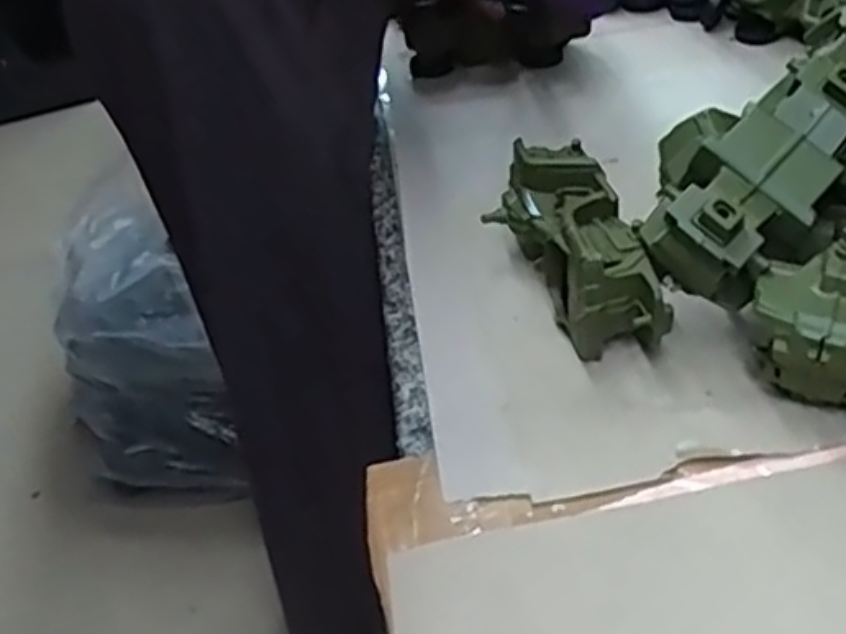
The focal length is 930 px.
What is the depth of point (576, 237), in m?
0.555
